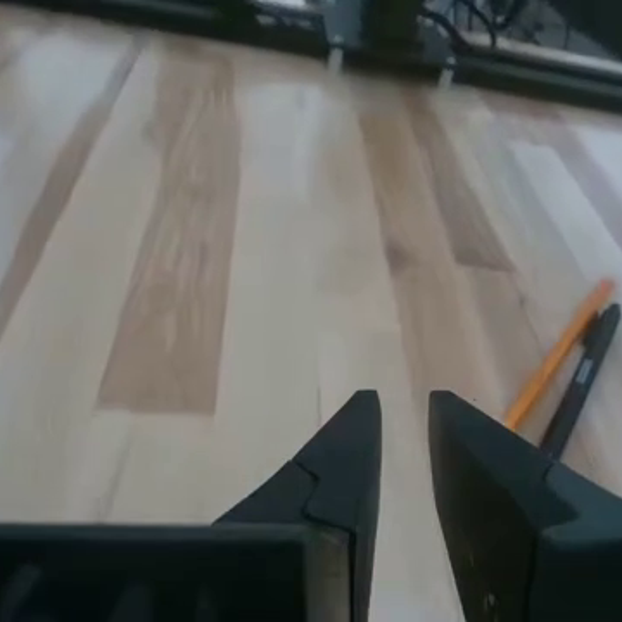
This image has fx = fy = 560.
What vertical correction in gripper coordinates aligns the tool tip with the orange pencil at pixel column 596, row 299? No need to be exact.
down: 5 cm
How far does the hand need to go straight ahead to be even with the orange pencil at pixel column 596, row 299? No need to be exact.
22 cm
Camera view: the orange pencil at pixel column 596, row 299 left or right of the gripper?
right
